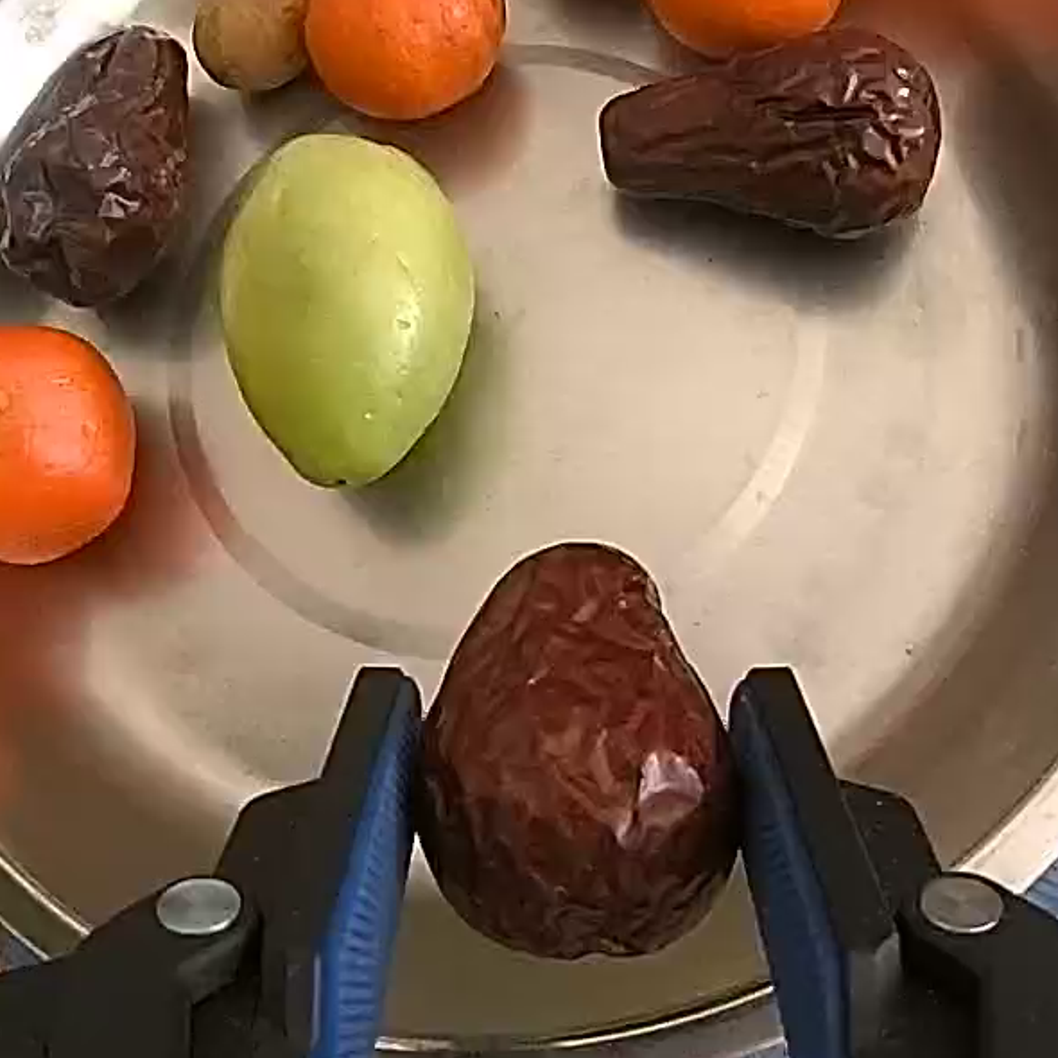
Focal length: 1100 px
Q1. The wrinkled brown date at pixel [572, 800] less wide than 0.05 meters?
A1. Yes

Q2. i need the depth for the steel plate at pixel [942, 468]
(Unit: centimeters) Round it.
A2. 16 centimeters

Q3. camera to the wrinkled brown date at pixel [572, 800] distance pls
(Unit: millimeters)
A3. 99 millimeters

